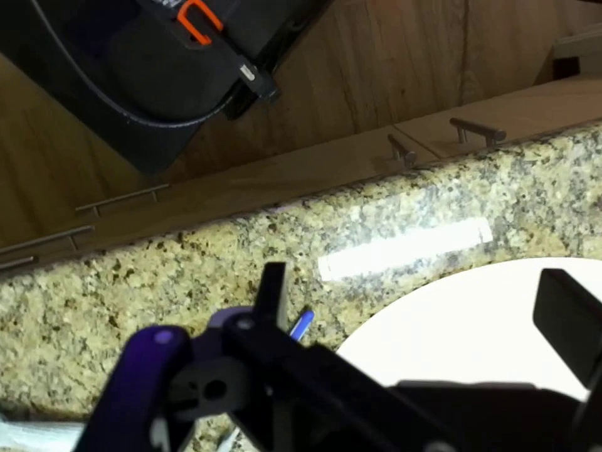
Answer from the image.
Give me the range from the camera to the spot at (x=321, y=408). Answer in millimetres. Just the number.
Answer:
83
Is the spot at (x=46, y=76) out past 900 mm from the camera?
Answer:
no
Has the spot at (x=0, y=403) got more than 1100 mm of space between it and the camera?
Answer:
no
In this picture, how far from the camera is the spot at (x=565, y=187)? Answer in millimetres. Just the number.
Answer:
376
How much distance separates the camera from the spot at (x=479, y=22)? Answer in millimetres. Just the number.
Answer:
1135
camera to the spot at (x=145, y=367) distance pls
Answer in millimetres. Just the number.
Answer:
98
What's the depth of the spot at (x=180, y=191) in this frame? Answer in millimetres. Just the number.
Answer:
1025
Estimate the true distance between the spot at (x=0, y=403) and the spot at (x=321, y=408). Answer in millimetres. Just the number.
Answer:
516
